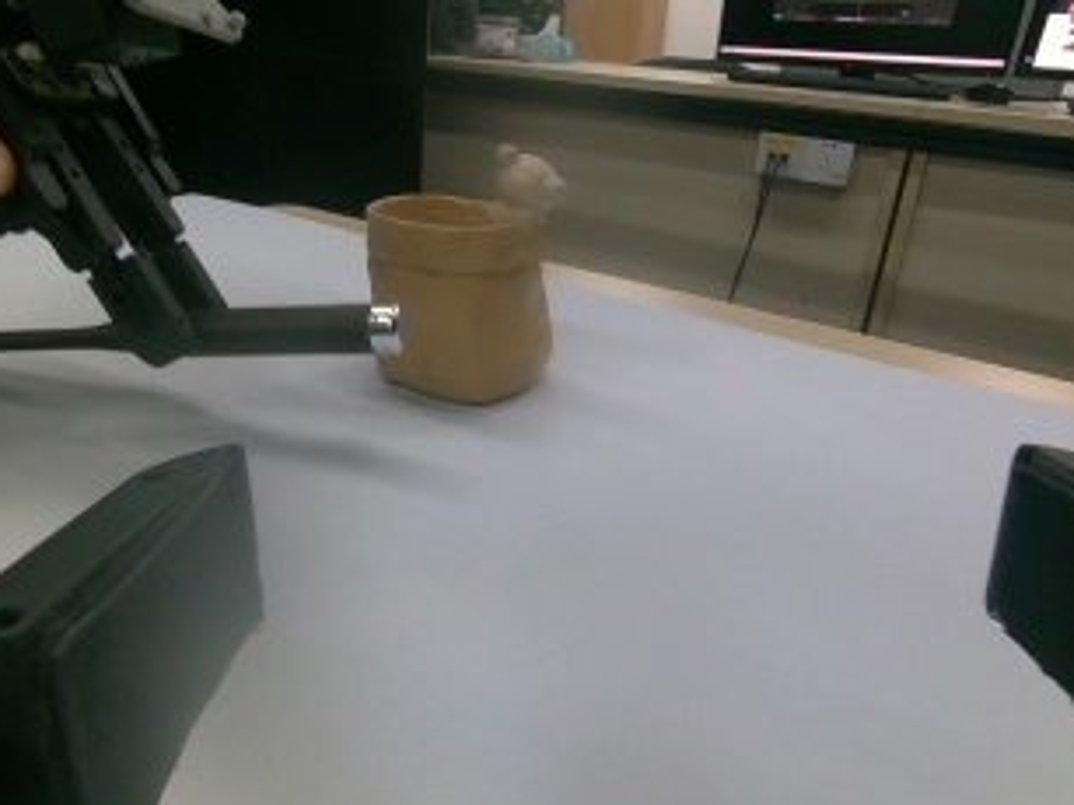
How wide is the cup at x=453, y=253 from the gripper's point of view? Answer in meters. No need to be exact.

0.07 m or so.

